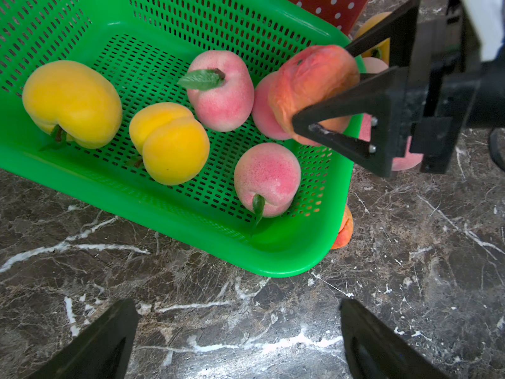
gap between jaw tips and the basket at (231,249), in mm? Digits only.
75
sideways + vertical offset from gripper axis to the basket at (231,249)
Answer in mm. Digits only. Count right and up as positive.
[-4, -29]
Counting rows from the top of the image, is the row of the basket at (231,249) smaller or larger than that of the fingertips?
smaller
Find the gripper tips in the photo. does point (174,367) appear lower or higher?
lower
